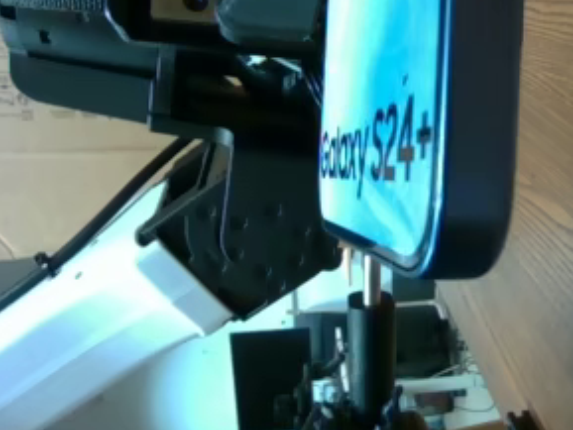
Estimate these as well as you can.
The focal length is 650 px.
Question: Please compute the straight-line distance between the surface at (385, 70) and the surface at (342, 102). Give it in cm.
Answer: Best guess: 3.0 cm.

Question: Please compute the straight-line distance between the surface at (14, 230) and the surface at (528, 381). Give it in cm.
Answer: Best guess: 67.0 cm.

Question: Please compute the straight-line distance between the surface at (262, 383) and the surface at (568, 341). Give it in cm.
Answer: Best guess: 250.0 cm.

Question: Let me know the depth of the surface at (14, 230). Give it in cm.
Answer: 89.3 cm from the camera.

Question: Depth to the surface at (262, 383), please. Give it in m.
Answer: Estimated at 2.854 m.

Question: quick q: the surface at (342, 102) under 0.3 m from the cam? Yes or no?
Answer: yes

